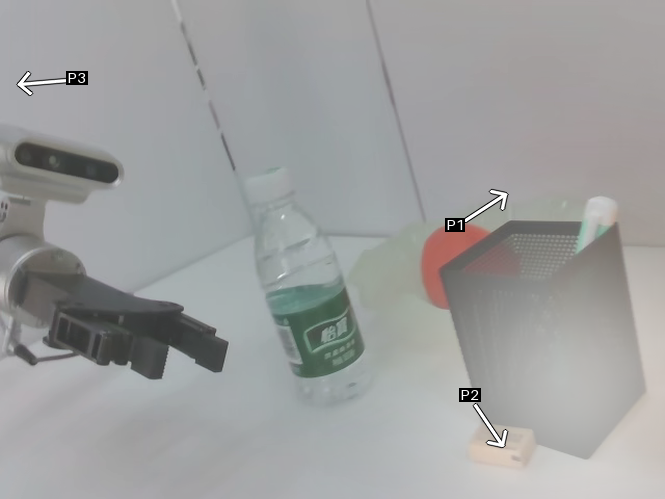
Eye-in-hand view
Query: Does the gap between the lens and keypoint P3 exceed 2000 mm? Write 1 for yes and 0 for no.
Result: 0
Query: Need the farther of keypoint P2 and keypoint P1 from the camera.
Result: That would be keypoint P1.
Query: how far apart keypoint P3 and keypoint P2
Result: Straight line: 773 mm.
